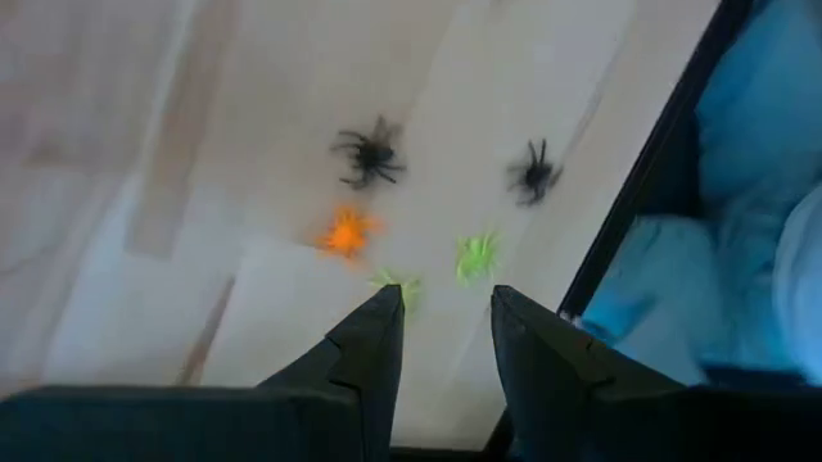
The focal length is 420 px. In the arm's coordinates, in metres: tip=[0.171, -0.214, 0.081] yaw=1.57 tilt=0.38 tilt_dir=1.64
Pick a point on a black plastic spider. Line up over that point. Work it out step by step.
Black plastic spider: pixel (369, 154)
Spot straight below the gripper: (357, 214)
Gap right in the image ~ 0.006 m
Gap up in the image ~ 0.028 m
Image right, in the arm's axes = (cos(yaw), sin(yaw)) = (cos(1.57), sin(1.57)) = (0.001, 1.000)
Image up, in the arm's axes = (-sin(yaw), cos(yaw)) = (-1.000, 0.001)
Move = gap right * image right + gap up * image up = 0.006 * (0.001, 1.000) + 0.028 * (-1.000, 0.001) = (-0.028, 0.006) m
New position = tip + move = (0.171, -0.214) + (-0.028, 0.006) = (0.143, -0.208) m
Length of the move = sqrt((-0.028)**2 + 0.006**2) = 0.029 m
Already lined up (within 0.02 m)? 0.029 >= 0.02, so no
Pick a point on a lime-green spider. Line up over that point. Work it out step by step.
Lime-green spider: pixel (478, 249)
Spot straight below the gripper: (357, 214)
Gap right in the image ~ 0.067 m
Gap up in the image ~ -0.028 m
Image right, in the arm's axes = (cos(yaw), sin(yaw)) = (cos(1.57), sin(1.57)) = (0.001, 1.000)
Image up, in the arm's axes = (-sin(yaw), cos(yaw)) = (-1.000, 0.001)
Move = gap right * image right + gap up * image up = 0.067 * (0.001, 1.000) + (-0.028) * (-1.000, 0.001) = (0.028, 0.067) m
New position = tip + move = (0.171, -0.214) + (0.028, 0.067) = (0.199, -0.147) m
Length of the move = sqrt(0.028**2 + 0.067**2) = 0.073 m
Already lined up (within 0.02 m)? 0.073 >= 0.02, so no
